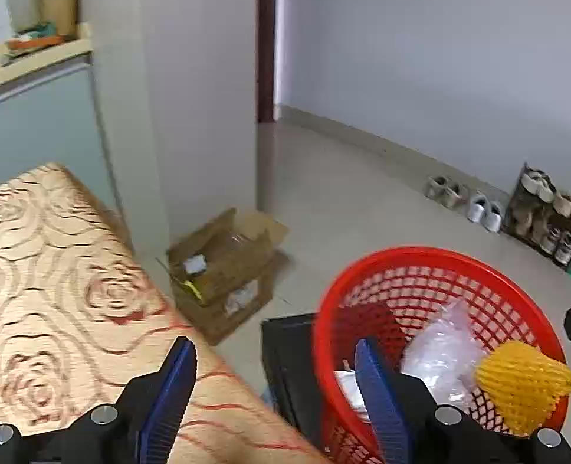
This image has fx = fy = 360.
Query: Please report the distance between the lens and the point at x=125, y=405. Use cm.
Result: Roughly 7.6 centimeters from the viewpoint.
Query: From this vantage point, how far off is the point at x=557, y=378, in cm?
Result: Roughly 18.2 centimeters from the viewpoint.
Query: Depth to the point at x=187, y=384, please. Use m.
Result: Maybe 0.102 meters.
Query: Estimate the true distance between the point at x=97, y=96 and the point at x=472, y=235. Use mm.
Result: I'd say 1483 millimeters.
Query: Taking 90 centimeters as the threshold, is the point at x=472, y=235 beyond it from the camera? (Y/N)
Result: Y
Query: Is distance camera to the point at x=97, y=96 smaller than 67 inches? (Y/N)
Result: Y
